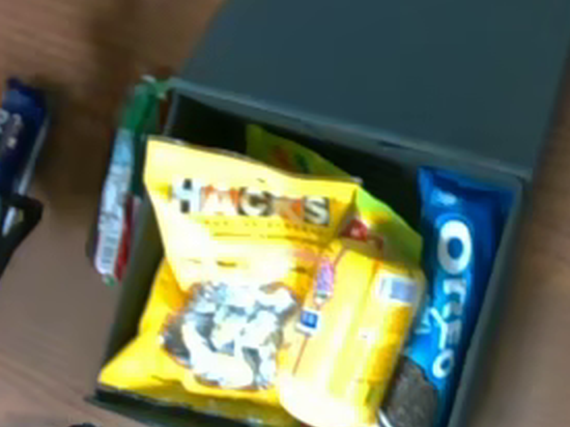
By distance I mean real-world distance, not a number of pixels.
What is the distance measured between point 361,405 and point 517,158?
0.484 ft

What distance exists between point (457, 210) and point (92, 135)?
0.267 metres

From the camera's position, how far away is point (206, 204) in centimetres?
37.8

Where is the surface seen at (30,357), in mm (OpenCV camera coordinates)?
(-174, 101, 499)

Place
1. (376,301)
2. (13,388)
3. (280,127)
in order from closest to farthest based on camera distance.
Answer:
1. (376,301)
2. (280,127)
3. (13,388)

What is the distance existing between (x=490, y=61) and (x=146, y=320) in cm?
24.0

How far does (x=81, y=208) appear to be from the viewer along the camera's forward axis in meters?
0.494

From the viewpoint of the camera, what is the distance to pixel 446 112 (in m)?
0.338

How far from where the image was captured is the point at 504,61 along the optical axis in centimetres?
34.7

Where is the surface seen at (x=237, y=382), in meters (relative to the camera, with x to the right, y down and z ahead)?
(-0.025, 0.095, 0.384)

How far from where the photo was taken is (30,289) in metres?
0.503

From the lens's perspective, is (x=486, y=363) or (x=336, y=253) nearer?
(x=336, y=253)

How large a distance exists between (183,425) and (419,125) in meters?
0.208

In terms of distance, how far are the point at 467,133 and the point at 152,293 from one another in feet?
0.653

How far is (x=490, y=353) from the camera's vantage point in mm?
389

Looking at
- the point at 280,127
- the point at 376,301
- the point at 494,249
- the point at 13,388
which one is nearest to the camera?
the point at 376,301

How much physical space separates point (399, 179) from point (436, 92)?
0.255 feet

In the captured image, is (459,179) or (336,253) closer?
(336,253)

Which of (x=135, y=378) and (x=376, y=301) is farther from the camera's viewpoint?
(x=135, y=378)

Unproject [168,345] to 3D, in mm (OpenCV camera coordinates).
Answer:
(-63, 74, 393)

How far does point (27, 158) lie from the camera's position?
19.74 inches

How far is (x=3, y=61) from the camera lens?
52.6cm

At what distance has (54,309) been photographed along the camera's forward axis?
0.495m
